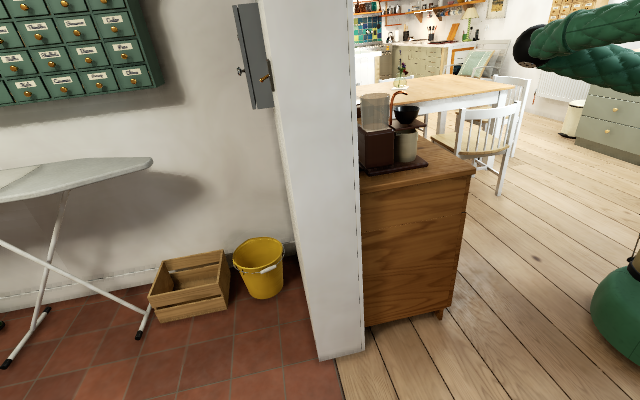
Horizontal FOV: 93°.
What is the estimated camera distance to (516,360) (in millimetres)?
1293

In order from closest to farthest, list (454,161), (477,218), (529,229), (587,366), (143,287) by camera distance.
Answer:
(454,161) → (587,366) → (143,287) → (529,229) → (477,218)

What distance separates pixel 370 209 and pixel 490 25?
525.4 centimetres

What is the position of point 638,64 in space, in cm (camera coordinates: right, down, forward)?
(88.2, -37.5, 83.9)

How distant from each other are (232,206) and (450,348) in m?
1.35

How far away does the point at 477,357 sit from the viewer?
1320 millimetres

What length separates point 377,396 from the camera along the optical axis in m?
1.22

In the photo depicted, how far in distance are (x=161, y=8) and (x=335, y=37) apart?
997 mm

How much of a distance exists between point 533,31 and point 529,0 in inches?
174.11

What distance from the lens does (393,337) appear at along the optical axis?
56.79 inches

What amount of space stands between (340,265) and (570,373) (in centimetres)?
104.9

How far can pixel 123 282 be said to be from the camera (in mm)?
1893

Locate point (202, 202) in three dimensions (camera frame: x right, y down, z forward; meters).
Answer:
(-0.684, 0.015, 1.763)

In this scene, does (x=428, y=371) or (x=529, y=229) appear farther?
(x=529, y=229)

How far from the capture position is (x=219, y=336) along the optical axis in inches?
60.62

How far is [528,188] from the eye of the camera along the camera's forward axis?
8.280ft

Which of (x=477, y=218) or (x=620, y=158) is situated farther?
(x=620, y=158)

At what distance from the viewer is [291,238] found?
1999 mm

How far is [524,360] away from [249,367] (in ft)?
3.93

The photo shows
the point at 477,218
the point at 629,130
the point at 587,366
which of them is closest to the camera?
the point at 587,366

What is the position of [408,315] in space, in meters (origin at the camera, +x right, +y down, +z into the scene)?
(0.419, 0.547, 1.434)

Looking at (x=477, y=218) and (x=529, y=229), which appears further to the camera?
(x=477, y=218)

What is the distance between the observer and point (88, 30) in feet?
3.86
